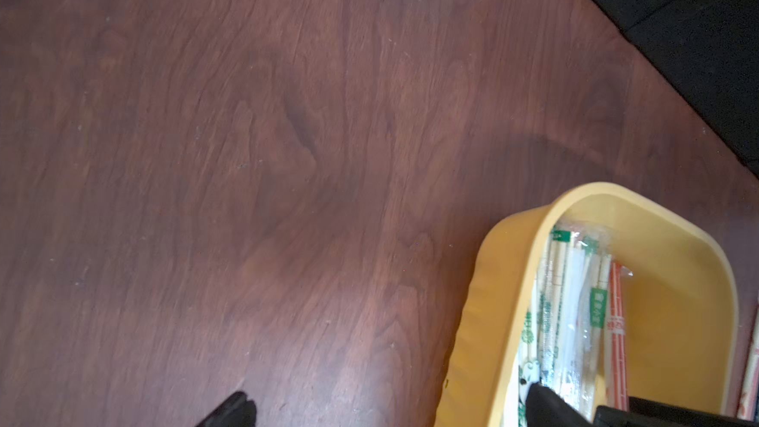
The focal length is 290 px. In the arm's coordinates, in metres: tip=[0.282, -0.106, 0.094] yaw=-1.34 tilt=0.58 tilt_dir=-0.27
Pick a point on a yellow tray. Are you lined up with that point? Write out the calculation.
Yellow tray: pixel (679, 295)
Spot straight below the gripper: (355, 323)
Offset right in the picture ≈ 0.218 m
Offset up in the picture ≈ 0.009 m
Picture right, in the arm's axes = (cos(yaw), sin(yaw)) = (cos(-1.34), sin(-1.34)) = (0.229, -0.973)
Picture up, in the arm's axes = (-sin(yaw), cos(yaw)) = (0.973, 0.229)
Move = offset right × picture right + offset up × picture up = 0.218 × (0.229, -0.973) + 0.009 × (0.973, 0.229) = (0.059, -0.210) m
New position = tip + move = (0.282, -0.106) + (0.059, -0.210) = (0.341, -0.316) m
Length of the move = √(0.059² + (-0.210)²) = 0.218 m
Lined up (within 0.02 m)? 0.218 ≥ 0.02, so no
